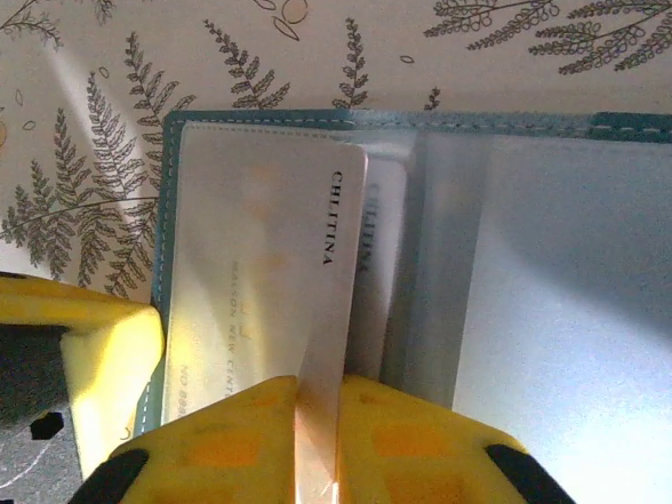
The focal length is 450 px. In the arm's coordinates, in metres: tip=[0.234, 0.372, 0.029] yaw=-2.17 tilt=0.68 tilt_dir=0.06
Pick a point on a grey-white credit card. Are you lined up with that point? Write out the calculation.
Grey-white credit card: at (269, 196)
Where the gripper would land, going straight down: (315, 399)
Gap right in the image ≈ -0.010 m
Gap up in the image ≈ 0.044 m
Image right, in the arm's axes = (cos(yaw), sin(yaw)) = (cos(-2.17), sin(-2.17)) = (-0.564, -0.826)
Image up, in the arm's axes = (-sin(yaw), cos(yaw)) = (0.826, -0.564)
Move = gap right · image right + gap up · image up = -0.010 · (-0.564, -0.826) + 0.044 · (0.826, -0.564) = (0.042, -0.017) m
Target = tip + move = (0.234, 0.372) + (0.042, -0.017) = (0.276, 0.355) m
Distance to move = √(0.042² + (-0.017)²) = 0.045 m
Lined up (within 0.02 m)? 0.045 ≥ 0.02, so no
